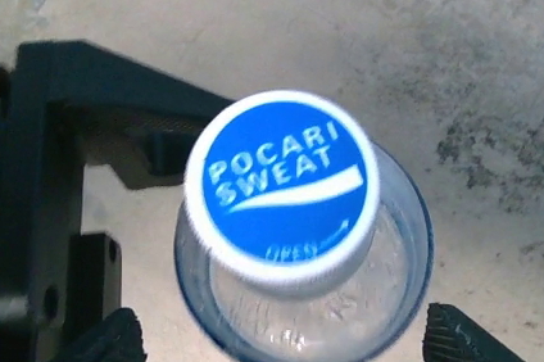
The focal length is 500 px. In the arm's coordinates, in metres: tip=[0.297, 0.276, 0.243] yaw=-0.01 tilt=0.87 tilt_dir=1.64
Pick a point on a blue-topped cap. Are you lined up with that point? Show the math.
Blue-topped cap: at (282, 170)
Spot straight below the gripper: (291, 336)
Offset right in the picture ≈ 0.004 m
Offset up in the picture ≈ 0.021 m
Picture right, in the arm's axes = (cos(yaw), sin(yaw)) = (cos(-0.01), sin(-0.01)) = (1.000, -0.010)
Picture up, in the arm's axes = (-sin(yaw), cos(yaw)) = (0.010, 1.000)
Move = offset right × picture right + offset up × picture up = 0.004 × (1.000, -0.010) + 0.021 × (0.010, 1.000) = (0.004, 0.021) m
New position = tip + move = (0.297, 0.276) + (0.004, 0.021) = (0.301, 0.297) m
Length of the move = √(0.004² + 0.021²) = 0.021 m
Lined up (within 0.02 m)? 0.021 ≥ 0.02, so no
